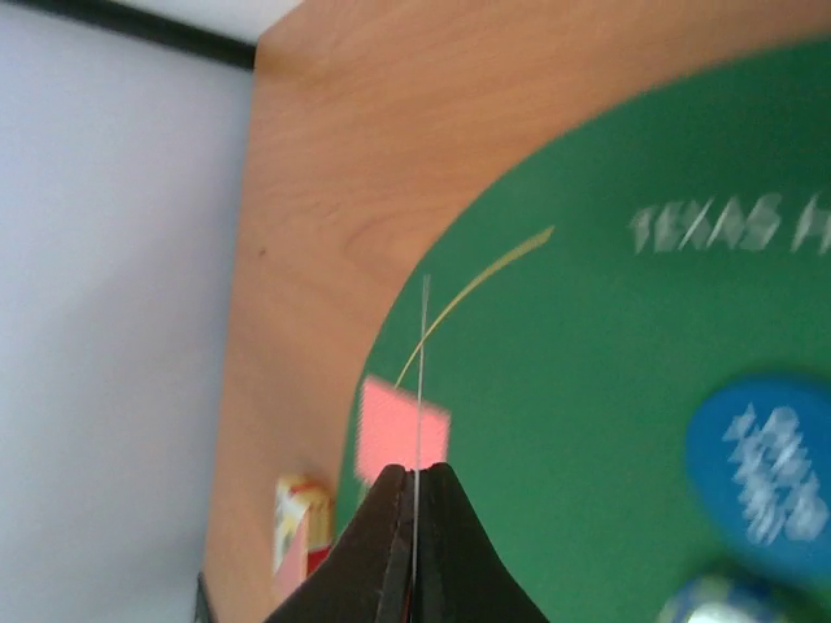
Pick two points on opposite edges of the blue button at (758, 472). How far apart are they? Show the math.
Physical size ≈ 5.0 cm
Edge pixels: (758, 377), (758, 565)
Size in pixels = 565 − 377 = 188 px
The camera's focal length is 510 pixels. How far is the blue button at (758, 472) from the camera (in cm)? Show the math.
Depth = focal length × physical size ÷ size in pixels = 510 × 5.0 ÷ 188 = 13.6 cm
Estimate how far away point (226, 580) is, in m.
0.603
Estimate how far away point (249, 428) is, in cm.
54.4
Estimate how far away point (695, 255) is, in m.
0.154
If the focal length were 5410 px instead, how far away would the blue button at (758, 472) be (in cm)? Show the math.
Depth = focal length × physical size ÷ size in pixels = 5410 × 5.0 ÷ 188 = 143.9 cm
